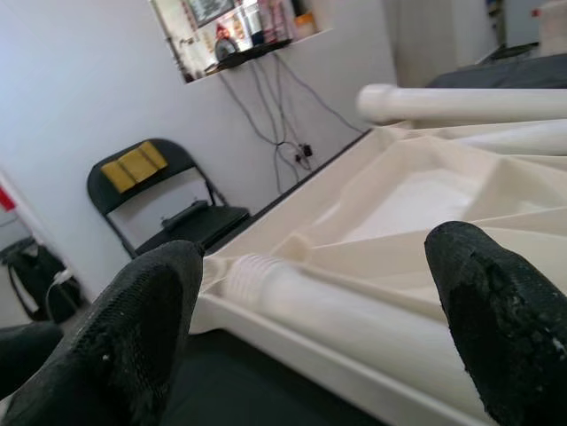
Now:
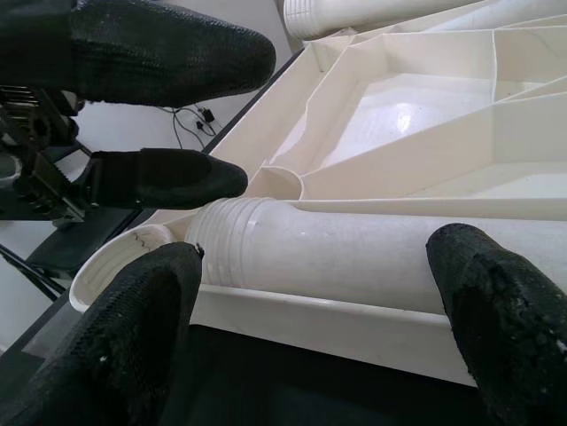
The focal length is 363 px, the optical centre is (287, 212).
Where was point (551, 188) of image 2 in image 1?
hidden
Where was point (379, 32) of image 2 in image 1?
[429, 132]
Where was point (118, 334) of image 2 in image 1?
on the gripper
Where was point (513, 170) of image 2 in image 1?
hidden
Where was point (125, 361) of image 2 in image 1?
on the gripper
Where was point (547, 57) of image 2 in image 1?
[539, 187]
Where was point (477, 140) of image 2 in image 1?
hidden
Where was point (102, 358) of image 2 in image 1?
on the gripper
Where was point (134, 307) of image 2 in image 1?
on the gripper
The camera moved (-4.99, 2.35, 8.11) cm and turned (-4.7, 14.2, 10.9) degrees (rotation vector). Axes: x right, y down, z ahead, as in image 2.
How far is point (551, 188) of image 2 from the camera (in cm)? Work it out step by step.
Same point in image 1: hidden, so can't triangulate
Estimated depth ≈ 15.7 cm
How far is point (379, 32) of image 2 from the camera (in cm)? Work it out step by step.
Same point in image 1: (429, 132)
Lens distortion: small
Without the rotation = (429, 132) rotated by (4.7, -14.2, -10.9) degrees = (316, 89)
Parallax in x = 316 - 379 = -63 px
Pixels from centre = 316 - 287 = 29 px
Depth = (focal length * move right - pixels from centre * move ahead) / parallax = (363 * (-4.99) - 29 * 8.11) / (-63) = (-1811.37 - 235.19) / (-63) = -2046.56 / (-63) = 32.5 cm
